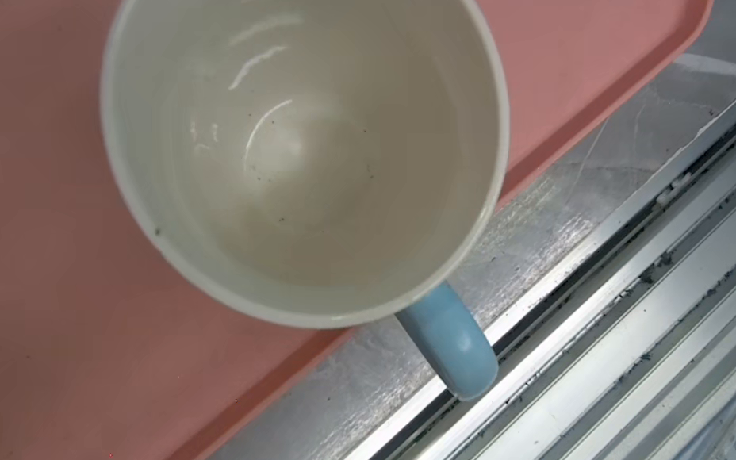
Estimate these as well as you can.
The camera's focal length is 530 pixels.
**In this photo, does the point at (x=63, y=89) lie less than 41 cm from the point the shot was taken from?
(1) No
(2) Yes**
2

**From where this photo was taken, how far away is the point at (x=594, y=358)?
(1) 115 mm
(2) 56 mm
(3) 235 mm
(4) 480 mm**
3

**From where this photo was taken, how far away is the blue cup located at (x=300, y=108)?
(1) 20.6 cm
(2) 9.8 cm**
1

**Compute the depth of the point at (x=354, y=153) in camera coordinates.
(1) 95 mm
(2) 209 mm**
2

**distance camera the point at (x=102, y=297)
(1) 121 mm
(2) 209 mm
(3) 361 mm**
2

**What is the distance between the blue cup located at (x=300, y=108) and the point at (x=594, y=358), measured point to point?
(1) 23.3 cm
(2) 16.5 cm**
2

